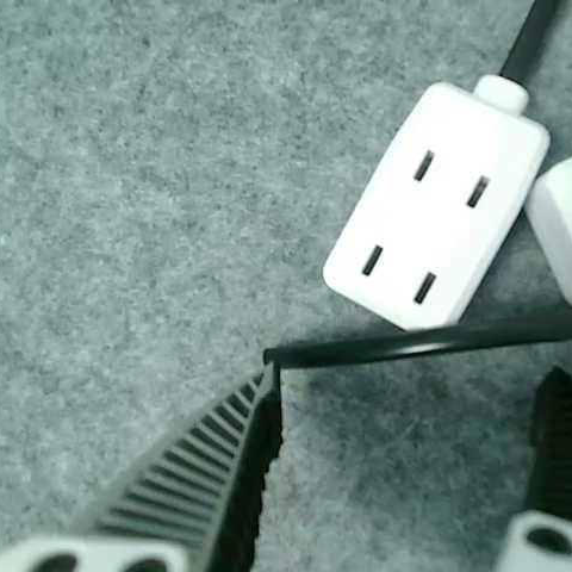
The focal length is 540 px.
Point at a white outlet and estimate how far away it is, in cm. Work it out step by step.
Pixel: (439, 221)
Edge pixels: (379, 162), (506, 233)
Size in the image = √((506 - 379)² + (233 - 162)²) = 145 px
Physical size ≈ 2.9 cm
Depth = focal length × physical size / size in the image = 540 × 2.9 / 145 = 10.8 cm
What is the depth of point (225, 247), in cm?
13.7
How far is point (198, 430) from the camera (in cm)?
10.0
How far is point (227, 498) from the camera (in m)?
0.083
